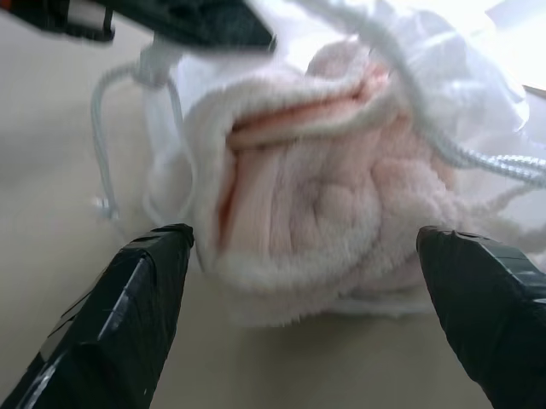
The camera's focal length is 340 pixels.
Input: Next, the distance between the towel at pixel column 325, row 213 and point column 385, row 179.
Output: 0.9 inches
Input: Distance of point column 301, row 304 relative to point column 403, row 163?
Options: 1.0 inches | 2.2 inches
Output: 2.2 inches
Input: Give me the range from the camera to point column 385, row 179.
Options: 4.2 inches | 11.1 inches | 18.1 inches | 6.9 inches
Output: 4.2 inches
Input: Give me the range from the camera to the towel at pixel column 325, row 213.
Options: 2.2 inches | 4.2 inches | 1.1 inches
Output: 4.2 inches
Input: Estimate how far from the lens point column 421, row 248 is.
Options: 7.6 inches | 5.3 inches | 3.6 inches
Output: 3.6 inches
